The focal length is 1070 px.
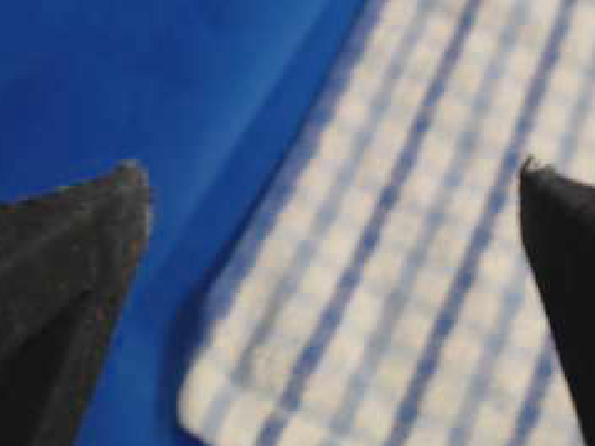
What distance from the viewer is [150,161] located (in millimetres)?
292

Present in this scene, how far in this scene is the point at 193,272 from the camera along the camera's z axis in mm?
277

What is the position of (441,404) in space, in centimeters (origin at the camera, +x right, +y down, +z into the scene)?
(3.5, 4.4, 26.2)

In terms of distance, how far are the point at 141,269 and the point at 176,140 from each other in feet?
0.131

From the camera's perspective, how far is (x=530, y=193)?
6.02 inches

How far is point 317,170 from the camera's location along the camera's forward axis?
29.2 cm

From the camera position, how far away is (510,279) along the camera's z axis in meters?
0.277

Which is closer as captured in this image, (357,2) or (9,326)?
(9,326)

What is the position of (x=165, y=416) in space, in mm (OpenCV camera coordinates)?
(-32, 46, 260)

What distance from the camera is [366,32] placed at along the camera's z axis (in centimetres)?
31.4

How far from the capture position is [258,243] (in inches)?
11.07

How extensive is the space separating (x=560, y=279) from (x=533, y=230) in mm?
12

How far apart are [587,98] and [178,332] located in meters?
0.134

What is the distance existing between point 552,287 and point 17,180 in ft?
0.592

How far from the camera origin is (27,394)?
5.34 inches

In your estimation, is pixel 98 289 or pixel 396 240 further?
pixel 396 240

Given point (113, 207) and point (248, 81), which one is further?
point (248, 81)

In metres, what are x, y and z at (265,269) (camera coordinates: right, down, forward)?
(-0.008, 0.012, 0.278)

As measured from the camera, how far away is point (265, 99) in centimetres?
30.2

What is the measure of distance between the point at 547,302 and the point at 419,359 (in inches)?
4.73

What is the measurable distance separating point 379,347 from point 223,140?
73 millimetres
